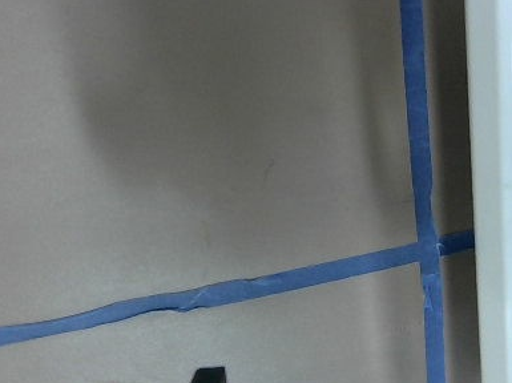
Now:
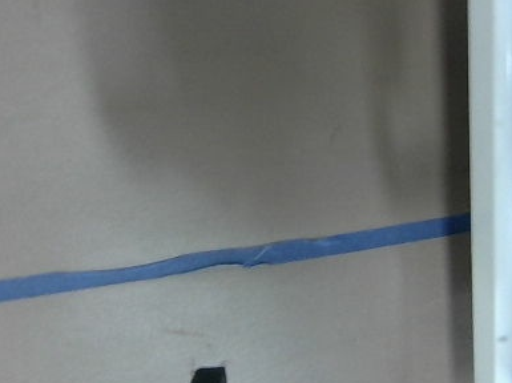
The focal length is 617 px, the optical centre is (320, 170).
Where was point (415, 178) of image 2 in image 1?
[354, 212]
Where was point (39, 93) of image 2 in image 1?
out of view
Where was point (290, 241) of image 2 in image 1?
[227, 283]
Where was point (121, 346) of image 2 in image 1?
out of view
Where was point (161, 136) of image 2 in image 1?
[83, 182]
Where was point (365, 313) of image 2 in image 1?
[310, 351]
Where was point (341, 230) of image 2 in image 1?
[279, 269]
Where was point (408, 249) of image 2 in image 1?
[352, 284]
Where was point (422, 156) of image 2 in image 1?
[360, 189]
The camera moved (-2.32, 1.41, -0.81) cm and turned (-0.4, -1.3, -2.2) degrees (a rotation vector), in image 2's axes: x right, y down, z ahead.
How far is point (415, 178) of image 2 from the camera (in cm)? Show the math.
In image 1: (354, 212)
Lens distortion: small
Without the rotation = (354, 212) rotated by (0.4, 1.3, 2.2) degrees = (366, 209)
Parallax in x = 366 - 415 = -49 px
Pixels from centre = 366 - 320 = 46 px
Depth = (focal length · move right - pixels from centre · move ahead) / parallax = (617 · (-2.32) - 46 · (-0.81)) / (-49) = (-1431.44 - (-37.26)) / (-49) = -1394.18 / (-49) = 28.5 cm
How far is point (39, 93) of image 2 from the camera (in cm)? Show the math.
In image 1: out of view, so can't triangulate
Depth by eye ≈ 24.4 cm
